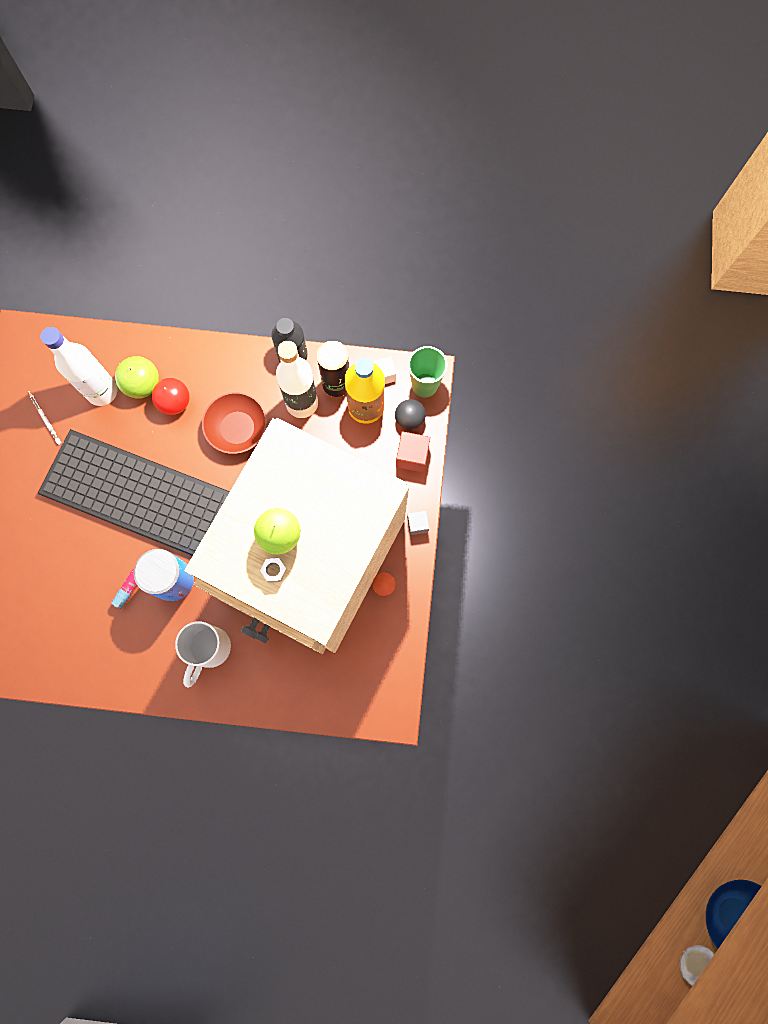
Prompt: Could you tell me how far apart the ball at [383, 584] and the nut at [268, 565] really are (feet)? Format: JSON
Response: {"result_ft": 0.9}

Prompt: Estimate depth: the ball at [383, 584]. I need it in feet. Format: JSON
Response: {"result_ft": 4.4}

Prompt: The bowl at [234, 422] is how far from the camera (feet)? Format: JSON
Response: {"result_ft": 4.7}

Prompt: need distance the bowl at [234, 422] to the bottle at [80, 368]
I need it in feet. Format: JSON
Response: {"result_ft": 0.9}

